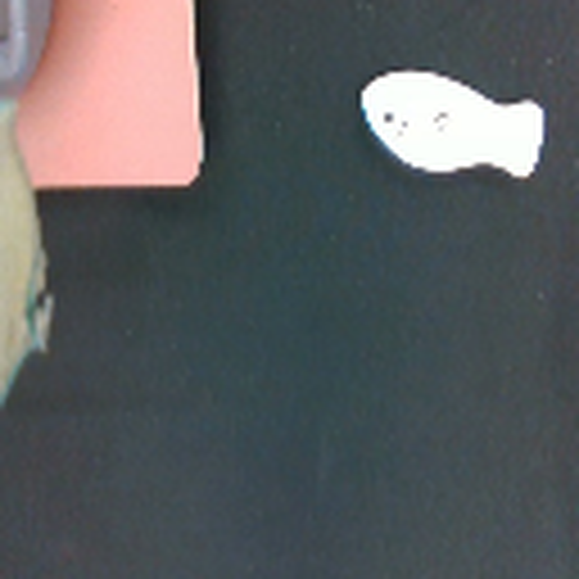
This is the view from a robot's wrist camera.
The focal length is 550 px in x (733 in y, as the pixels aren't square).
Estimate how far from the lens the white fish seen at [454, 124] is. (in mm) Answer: 286
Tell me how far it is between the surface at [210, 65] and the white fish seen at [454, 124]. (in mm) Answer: 127
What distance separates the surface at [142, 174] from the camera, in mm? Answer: 260
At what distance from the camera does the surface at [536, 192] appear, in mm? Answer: 305
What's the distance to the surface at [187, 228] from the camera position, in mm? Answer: 306
